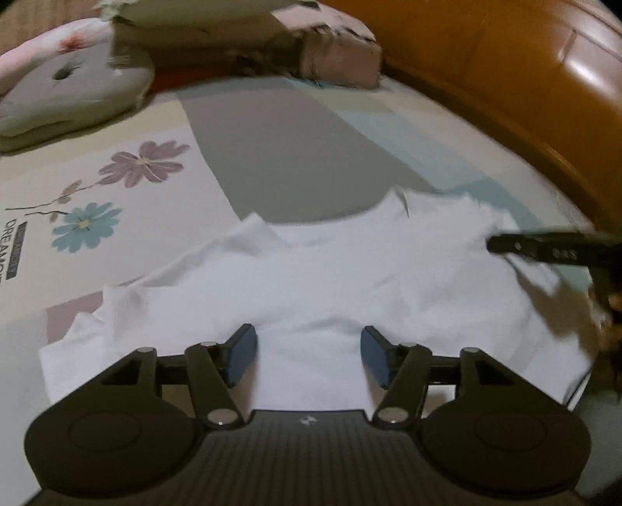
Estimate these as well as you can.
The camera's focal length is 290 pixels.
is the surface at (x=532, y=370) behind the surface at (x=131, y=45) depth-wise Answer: no
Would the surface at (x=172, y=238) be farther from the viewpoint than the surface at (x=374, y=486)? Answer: yes
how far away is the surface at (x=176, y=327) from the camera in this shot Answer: 5.7 inches
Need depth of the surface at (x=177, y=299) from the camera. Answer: 6.3 inches
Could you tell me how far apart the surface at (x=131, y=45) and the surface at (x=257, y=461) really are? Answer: 26.8 inches
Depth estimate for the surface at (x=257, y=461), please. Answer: 1.8 inches
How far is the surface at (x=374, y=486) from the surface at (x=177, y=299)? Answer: 6.0 inches
